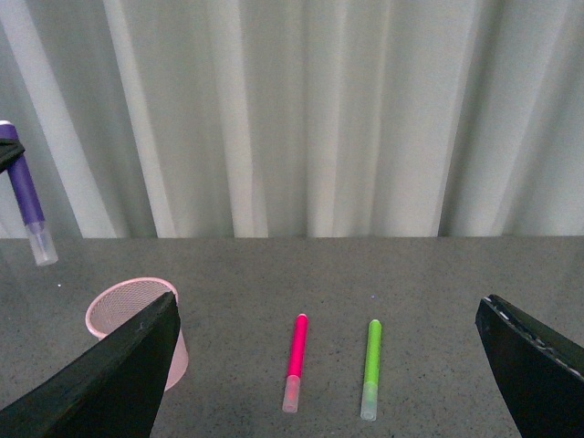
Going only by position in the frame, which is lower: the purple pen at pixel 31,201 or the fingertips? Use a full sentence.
The fingertips are lower in the frame.
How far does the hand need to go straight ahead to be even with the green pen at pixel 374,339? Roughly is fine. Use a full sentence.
Ignoring sideways offset, the green pen at pixel 374,339 is ahead of the fingertips along the approach axis by 236 millimeters.
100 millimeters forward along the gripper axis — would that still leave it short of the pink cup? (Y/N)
Y
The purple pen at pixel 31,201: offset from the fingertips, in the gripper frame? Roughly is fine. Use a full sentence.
In the gripper's own frame, the offset from the fingertips to the purple pen at pixel 31,201 is 242 millimeters left, 75 millimeters down and 213 millimeters forward.
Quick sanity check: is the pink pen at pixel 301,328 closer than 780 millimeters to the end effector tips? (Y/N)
Y
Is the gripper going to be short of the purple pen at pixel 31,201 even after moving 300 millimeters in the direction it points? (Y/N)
N
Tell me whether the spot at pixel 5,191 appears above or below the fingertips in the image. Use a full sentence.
The spot at pixel 5,191 appears above the fingertips in the image.
